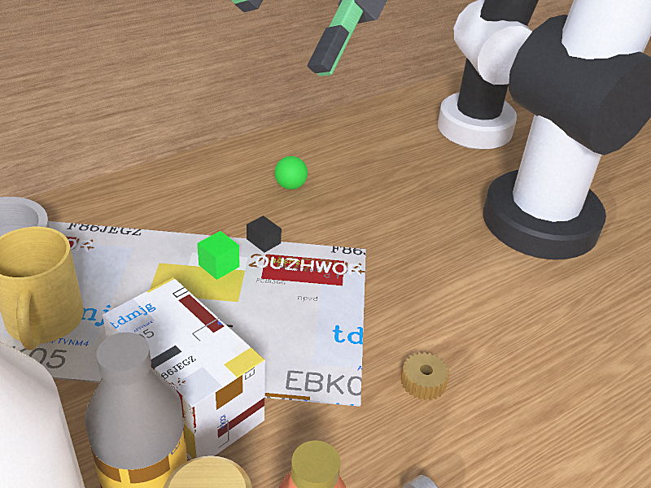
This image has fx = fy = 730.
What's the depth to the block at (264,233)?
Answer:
775 mm.
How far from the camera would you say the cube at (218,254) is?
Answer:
731 mm.
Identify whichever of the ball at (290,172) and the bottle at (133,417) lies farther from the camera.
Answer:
The ball.
